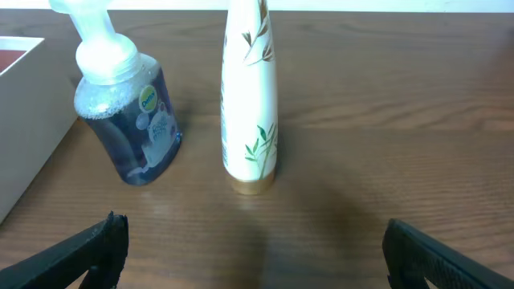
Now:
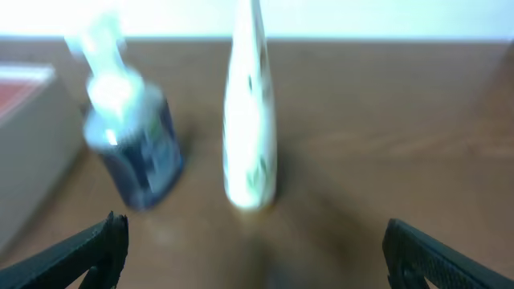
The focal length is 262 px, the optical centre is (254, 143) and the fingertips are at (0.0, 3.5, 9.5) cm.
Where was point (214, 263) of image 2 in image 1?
[211, 238]
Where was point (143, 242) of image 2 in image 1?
[140, 217]
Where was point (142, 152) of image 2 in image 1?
[137, 124]
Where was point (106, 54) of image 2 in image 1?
[94, 17]
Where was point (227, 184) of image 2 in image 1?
[225, 156]
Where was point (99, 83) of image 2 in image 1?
[87, 48]
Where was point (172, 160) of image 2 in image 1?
[169, 134]
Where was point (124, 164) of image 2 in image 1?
[118, 136]
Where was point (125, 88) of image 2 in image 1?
[116, 54]
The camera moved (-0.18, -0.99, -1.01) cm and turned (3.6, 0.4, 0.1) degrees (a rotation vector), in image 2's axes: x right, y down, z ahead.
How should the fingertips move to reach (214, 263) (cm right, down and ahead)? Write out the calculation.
In image 1: (211, 238)
Lens distortion: small
Without the rotation = (211, 238) rotated by (-3.6, -0.4, -0.1) degrees = (208, 257)
Parallax in x = 208 − 214 = -6 px, too small to triangulate
Depth by eye ≈ 22.4 cm
Right of the camera ≈ -3.5 cm
Down from the camera ≈ 10.4 cm
From the fingertips = (right, down, depth) − fingertips = (-3.5, 10.4, 22.4) − (0.0, 3.5, 9.5) = (-3.5, 6.9, 12.9) cm
Between the fingers? no
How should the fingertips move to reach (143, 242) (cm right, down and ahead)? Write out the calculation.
In image 1: (140, 217)
Lens distortion: small
Without the rotation = (140, 217) rotated by (-3.6, -0.4, -0.1) degrees = (136, 236)
Parallax in x = 136 − 143 = -7 px, too small to triangulate
Depth by eye ≈ 23.7 cm
Right of the camera ≈ -10.2 cm
Down from the camera ≈ 9.1 cm
From the fingertips = (right, down, depth) − fingertips = (-10.2, 9.1, 23.7) − (0.0, 3.5, 9.5) = (-10.2, 5.6, 14.2) cm
Between the fingers? no
